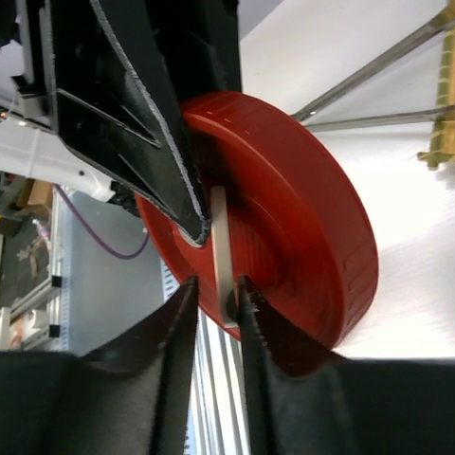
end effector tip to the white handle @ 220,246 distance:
26 mm
